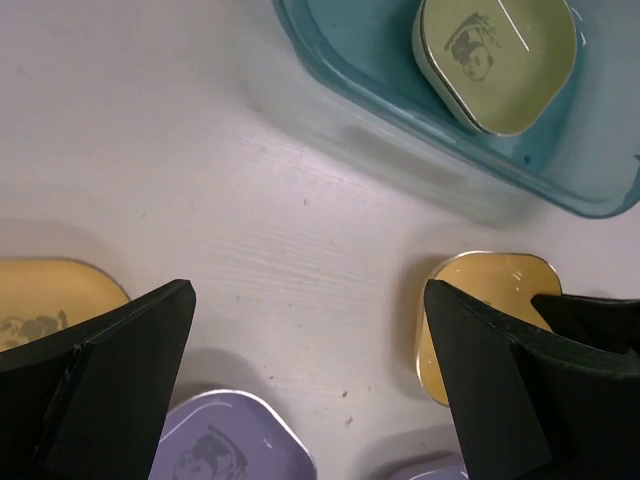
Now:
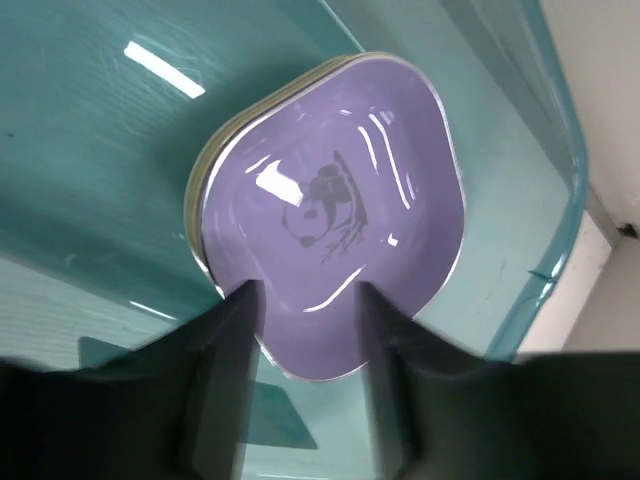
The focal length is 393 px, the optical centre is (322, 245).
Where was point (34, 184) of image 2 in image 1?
[343, 53]
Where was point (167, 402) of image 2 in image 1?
on the gripper
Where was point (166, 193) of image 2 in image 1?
[398, 55]
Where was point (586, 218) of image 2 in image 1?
out of view
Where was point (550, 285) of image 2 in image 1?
out of view
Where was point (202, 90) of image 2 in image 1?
out of view
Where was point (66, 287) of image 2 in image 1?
[361, 110]
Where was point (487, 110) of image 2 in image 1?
out of view
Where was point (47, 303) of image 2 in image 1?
[354, 119]
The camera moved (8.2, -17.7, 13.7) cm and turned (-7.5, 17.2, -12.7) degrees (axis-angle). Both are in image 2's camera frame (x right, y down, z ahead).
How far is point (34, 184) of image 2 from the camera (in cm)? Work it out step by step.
Match in image 1: (343, 53)
Lens distortion: small
With the camera's turn undone = (343, 53) rotated by (7.5, -17.2, 12.7) degrees = (273, -22)
Shift in x = 273 − 34 = 239 px
Pixels from centre = 273 − 322 = -49 px
Depth = (focal length × move right − pixels from centre × move ahead) / shift = (393 × 8.2 − (-49) × 13.7) / 239 = (3222.6 − (-671.3)) / 239 = 3893.9 / 239 = 16.3 cm
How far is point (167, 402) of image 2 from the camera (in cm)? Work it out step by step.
Match in image 1: it moves with the camera, so can't triangulate
Estimated depth ≈ 6.5 cm
